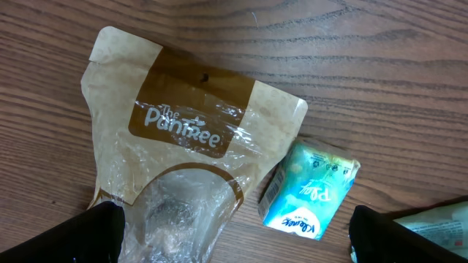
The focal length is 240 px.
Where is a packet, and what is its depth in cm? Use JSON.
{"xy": [317, 169], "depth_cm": 17.0}
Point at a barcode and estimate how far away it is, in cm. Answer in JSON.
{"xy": [272, 193], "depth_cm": 19.1}
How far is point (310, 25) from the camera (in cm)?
16.5
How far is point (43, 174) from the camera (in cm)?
20.4
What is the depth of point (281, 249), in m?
0.231
